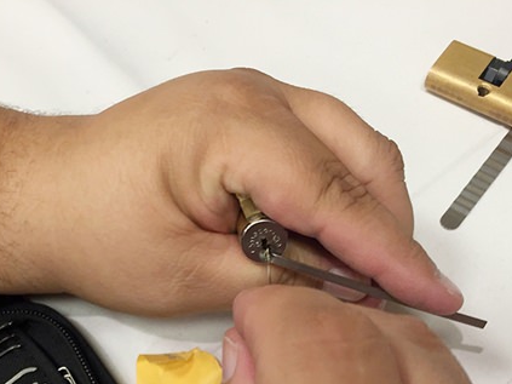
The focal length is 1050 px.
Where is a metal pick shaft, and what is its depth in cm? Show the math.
Pixel: (360, 286)
Opposite edges: (268, 257), (483, 325)
Size in the image = √((483 − 268)² + (325 − 257)²) = 225 px
True size ≈ 7.8 cm
Distance = focal length × true size / size in the image = 1050 × 7.8 / 225 = 36.4 cm
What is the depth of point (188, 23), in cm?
48.5
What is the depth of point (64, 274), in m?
0.401
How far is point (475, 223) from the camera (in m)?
0.421
